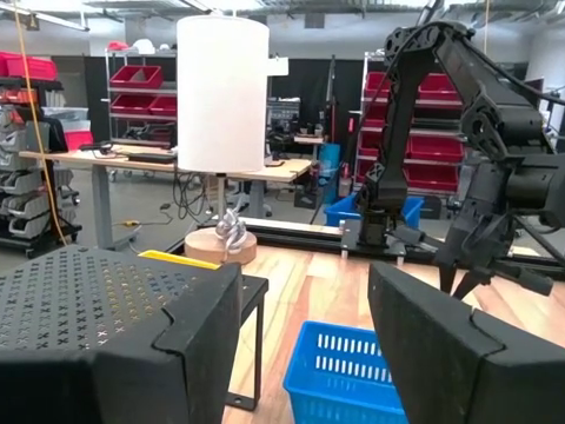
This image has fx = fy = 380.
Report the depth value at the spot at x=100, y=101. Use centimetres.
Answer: About 466.8 centimetres.
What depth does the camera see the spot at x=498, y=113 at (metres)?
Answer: About 0.446 metres.
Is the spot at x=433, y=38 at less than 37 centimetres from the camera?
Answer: No.
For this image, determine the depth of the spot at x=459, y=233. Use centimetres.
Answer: About 45.9 centimetres.
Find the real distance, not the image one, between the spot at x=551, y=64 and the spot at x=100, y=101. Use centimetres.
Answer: About 518.5 centimetres.
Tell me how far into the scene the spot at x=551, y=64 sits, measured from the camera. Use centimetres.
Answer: About 414.7 centimetres.
